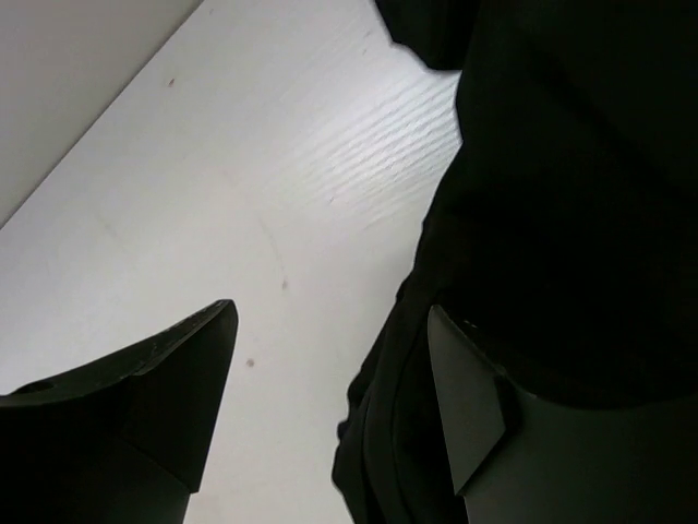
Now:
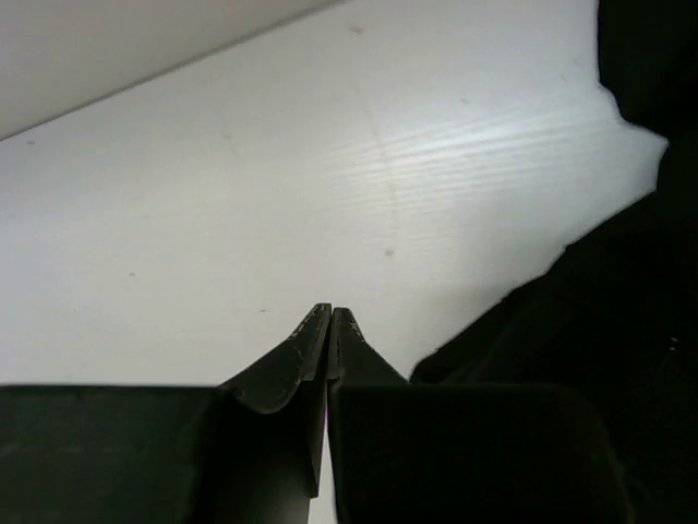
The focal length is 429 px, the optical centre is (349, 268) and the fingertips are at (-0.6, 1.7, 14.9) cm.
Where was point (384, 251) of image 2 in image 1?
[280, 285]
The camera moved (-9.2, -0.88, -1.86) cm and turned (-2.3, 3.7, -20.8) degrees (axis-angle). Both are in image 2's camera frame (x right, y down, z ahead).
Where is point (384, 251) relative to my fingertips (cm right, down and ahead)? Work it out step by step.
In image 1: (280, 285)
Lens distortion: small
Without the rotation = (280, 285) rotated by (2.3, -3.7, 20.8) degrees = (253, 237)
Parallax in x = 253 - 384 = -131 px
Pixels from centre = 253 - 349 = -96 px
Depth = (focal length × move right - pixels from centre × move ahead) / parallax = (429 × (-9.2) - (-96) × (-1.86)) / (-131) = (-3946.8 - 178.56) / (-131) = -4125.36 / (-131) = 31.5 cm
Right of the camera = (x - centre x) × depth / focal length = (384 - 349) × 31.5 / 429 = 2.6 cm
Down from the camera = (y - centre y) × depth / focal length = (251 - 268) × 31.5 / 429 = -1.2 cm
Offset = (right, down, depth) - fingertips = (2.6, -1.2, 31.5) - (-0.6, 1.7, 14.9) = (3.2, -2.9, 16.6) cm
If I closed now, would that point be between the fingertips? no
